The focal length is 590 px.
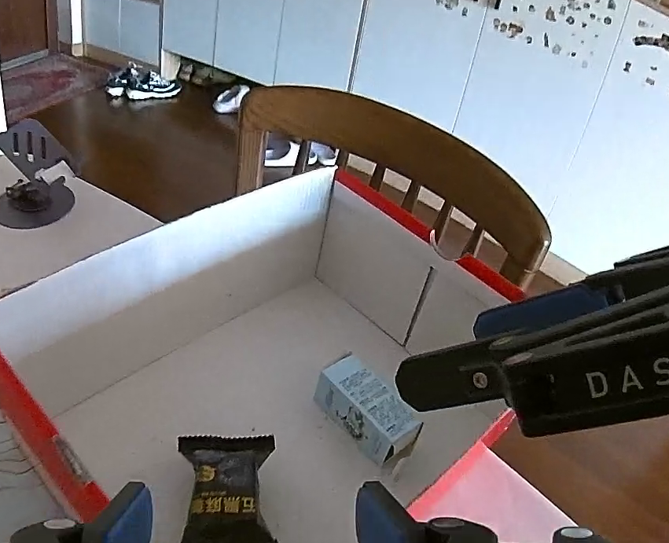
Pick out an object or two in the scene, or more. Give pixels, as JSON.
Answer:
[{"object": "box", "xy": [40, 397]}]

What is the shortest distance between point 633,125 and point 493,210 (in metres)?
1.198

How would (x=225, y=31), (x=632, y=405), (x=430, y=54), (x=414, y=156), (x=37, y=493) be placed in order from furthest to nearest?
(x=225, y=31) → (x=430, y=54) → (x=414, y=156) → (x=37, y=493) → (x=632, y=405)

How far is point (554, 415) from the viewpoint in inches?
5.25

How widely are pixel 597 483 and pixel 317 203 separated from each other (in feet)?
4.197

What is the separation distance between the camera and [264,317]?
45.5cm

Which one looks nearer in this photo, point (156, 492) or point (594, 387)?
point (594, 387)

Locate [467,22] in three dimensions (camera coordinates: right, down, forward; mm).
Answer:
(436, -797, 1729)

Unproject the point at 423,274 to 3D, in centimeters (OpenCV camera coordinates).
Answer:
(6.3, 0.1, 41.5)

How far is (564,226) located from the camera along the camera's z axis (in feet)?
6.088

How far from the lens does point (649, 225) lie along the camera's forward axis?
1.671 m

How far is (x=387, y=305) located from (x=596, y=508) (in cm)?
118.0

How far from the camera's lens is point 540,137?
1.768 m

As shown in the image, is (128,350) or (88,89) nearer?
(128,350)

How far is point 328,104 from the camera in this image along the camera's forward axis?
0.771 m

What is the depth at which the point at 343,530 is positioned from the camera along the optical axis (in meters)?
0.326

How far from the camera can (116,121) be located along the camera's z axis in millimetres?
2297

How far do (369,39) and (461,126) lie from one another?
436 millimetres
